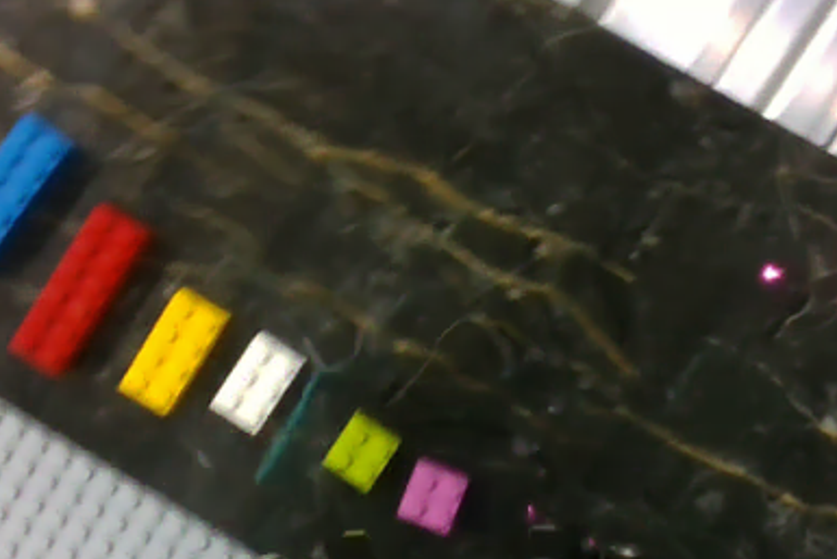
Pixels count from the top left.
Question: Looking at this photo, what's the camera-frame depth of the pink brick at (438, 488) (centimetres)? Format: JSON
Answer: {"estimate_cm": 28.8}

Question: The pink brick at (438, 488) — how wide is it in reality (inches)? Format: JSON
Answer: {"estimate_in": 0.6}

